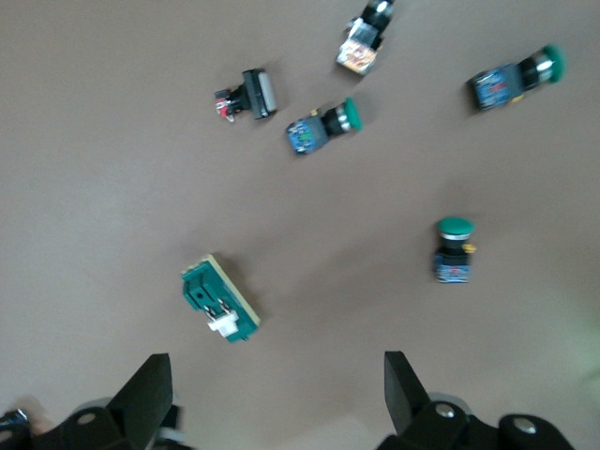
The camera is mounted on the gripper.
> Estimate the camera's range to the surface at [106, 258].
49.9 cm
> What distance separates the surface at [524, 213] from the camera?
43.2 cm
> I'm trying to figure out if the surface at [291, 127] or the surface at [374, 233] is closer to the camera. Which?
the surface at [291, 127]
